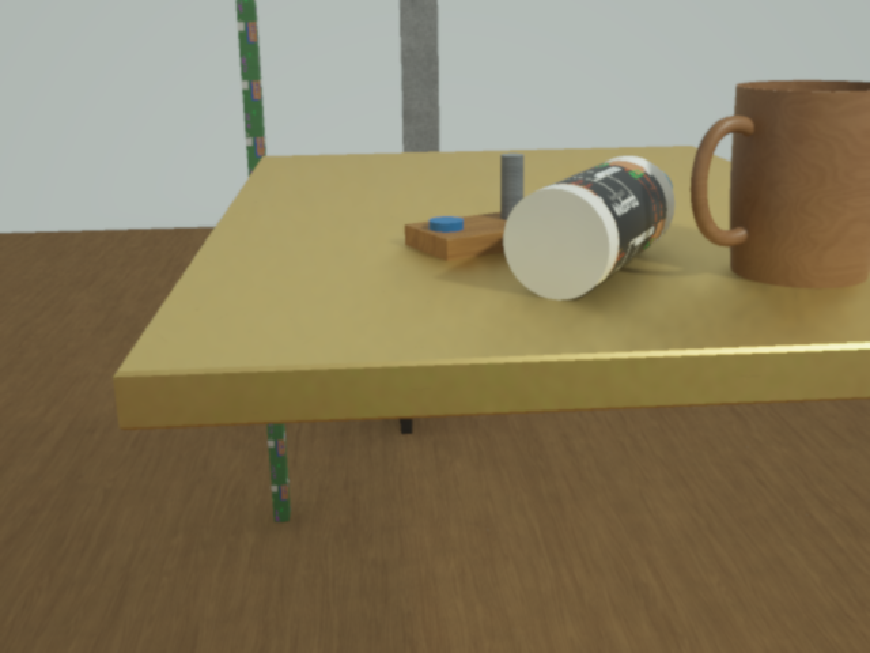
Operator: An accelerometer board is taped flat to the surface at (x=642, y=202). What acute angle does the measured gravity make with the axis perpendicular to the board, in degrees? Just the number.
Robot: 63
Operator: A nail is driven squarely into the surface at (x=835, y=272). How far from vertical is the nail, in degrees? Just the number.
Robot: 84
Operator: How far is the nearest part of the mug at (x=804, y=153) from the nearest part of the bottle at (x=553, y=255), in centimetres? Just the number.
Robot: 2.9
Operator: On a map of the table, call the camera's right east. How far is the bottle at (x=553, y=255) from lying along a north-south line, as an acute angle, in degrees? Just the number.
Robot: 28
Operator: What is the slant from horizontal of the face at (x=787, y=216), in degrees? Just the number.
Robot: 87
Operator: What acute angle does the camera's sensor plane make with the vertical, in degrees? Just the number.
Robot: 18
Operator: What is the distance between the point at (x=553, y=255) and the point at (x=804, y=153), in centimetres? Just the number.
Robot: 15.2
